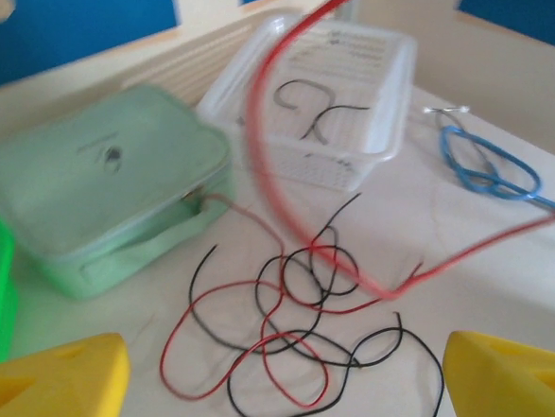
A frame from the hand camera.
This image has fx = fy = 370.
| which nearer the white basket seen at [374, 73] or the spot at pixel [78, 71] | spot at pixel [78, 71] |
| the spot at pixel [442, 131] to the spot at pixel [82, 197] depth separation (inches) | 7.6 |
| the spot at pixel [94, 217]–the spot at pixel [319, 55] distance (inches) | 20.0 |
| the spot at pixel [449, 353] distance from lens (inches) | 3.6 |
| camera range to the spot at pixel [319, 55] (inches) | 27.6 |
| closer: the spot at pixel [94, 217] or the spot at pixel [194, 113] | spot at pixel [94, 217] |
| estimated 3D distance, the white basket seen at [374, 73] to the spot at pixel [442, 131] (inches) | 6.9 |
